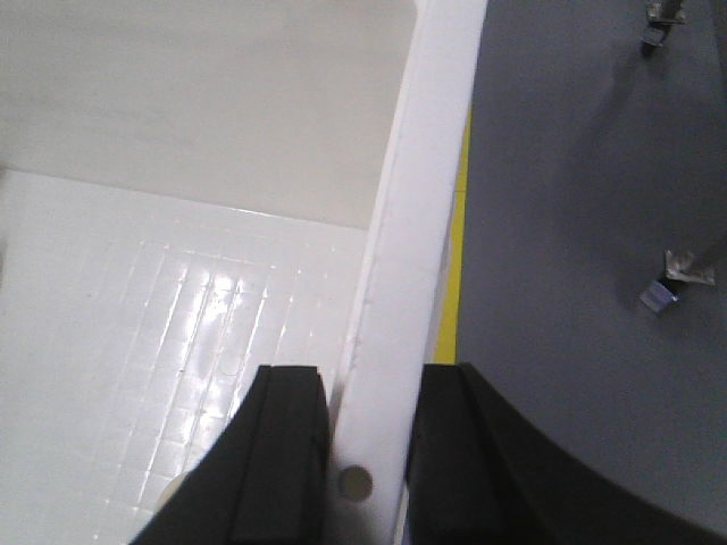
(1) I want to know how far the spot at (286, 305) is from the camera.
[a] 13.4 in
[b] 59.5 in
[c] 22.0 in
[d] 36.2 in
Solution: [a]
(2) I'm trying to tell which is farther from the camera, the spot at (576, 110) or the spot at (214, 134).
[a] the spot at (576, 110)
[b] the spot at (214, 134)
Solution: [a]
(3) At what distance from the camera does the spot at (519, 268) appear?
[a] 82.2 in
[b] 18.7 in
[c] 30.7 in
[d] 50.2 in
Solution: [d]
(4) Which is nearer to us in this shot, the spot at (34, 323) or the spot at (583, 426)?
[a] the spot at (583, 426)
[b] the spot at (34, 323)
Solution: [b]
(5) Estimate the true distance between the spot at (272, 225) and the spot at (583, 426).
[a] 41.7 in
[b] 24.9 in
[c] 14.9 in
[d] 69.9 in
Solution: [a]
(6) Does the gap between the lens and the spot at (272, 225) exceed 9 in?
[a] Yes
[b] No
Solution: [a]
